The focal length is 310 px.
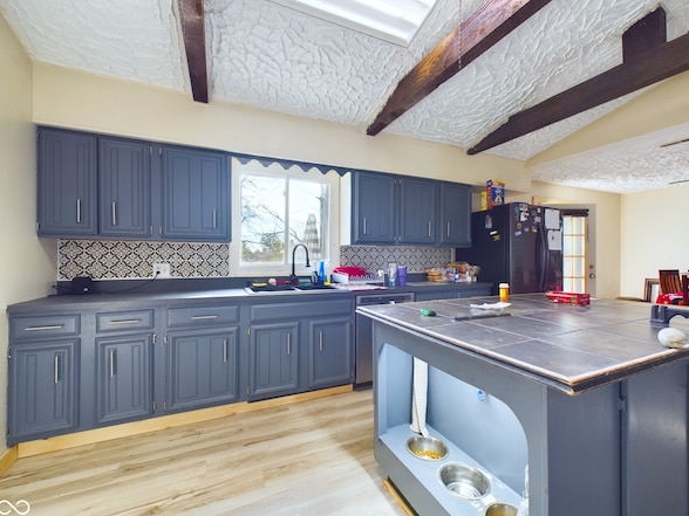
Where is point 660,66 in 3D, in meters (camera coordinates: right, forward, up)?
(2.36, 2.23, 1.43)

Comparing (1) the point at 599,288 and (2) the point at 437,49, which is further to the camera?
(1) the point at 599,288

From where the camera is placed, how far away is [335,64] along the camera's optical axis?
7.97 ft

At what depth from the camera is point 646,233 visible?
559 cm

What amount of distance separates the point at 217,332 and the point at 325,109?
2.18 m

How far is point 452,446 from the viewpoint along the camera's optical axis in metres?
1.71

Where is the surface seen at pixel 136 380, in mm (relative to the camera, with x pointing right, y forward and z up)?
(-1411, 2200, -835)

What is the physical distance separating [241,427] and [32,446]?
48.3 inches

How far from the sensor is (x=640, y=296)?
5744mm

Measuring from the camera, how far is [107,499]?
165cm

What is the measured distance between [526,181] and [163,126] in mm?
4356

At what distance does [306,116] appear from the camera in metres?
3.01

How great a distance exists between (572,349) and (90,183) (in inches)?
118

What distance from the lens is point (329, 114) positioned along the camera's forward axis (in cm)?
301

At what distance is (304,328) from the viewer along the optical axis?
106 inches

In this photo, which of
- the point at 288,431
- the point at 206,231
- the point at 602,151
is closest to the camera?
the point at 288,431

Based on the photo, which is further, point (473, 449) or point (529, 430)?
point (473, 449)

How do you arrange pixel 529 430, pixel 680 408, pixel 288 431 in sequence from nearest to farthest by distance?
pixel 529 430 → pixel 680 408 → pixel 288 431

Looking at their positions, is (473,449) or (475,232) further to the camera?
(475,232)

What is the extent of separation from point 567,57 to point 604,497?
3.12 m

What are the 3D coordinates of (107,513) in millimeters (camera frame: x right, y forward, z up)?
(-1128, 1557, -1217)

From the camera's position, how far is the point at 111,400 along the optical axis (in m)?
2.15

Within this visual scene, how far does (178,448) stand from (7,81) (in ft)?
8.12
